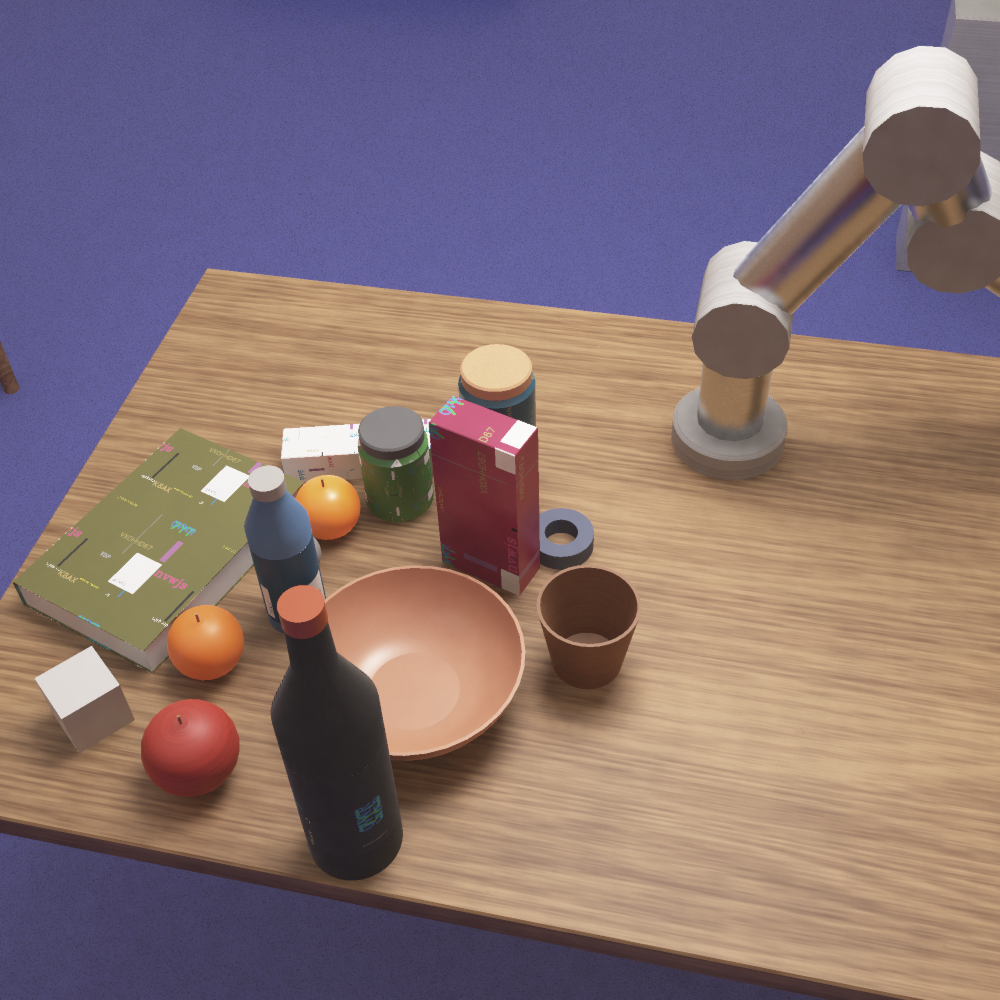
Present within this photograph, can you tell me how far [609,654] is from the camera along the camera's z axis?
1056mm

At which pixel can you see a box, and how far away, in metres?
[487, 493], 1.097 metres

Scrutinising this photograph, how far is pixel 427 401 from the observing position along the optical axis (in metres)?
1.367

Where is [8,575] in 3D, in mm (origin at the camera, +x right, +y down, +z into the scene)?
(-785, 121, 2010)

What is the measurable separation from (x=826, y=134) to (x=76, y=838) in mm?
2362

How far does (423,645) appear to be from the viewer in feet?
3.728

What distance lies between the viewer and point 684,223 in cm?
260.8

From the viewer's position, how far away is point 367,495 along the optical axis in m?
1.236

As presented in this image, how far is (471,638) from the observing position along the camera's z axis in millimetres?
1127

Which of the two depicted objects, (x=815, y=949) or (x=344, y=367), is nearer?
(x=815, y=949)

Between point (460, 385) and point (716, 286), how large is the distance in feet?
0.829

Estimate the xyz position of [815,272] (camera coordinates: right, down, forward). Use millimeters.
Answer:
(275, -198, 1097)

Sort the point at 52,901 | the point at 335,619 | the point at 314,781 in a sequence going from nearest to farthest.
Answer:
the point at 314,781
the point at 335,619
the point at 52,901

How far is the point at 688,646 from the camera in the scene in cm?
113.2

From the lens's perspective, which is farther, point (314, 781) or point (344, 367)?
point (344, 367)

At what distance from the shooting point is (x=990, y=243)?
3.548ft

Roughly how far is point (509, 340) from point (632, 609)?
0.459m

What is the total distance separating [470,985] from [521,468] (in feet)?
2.552

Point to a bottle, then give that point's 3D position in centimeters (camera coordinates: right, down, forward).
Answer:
(279, 540), at (-18.6, 3.4, 106.3)
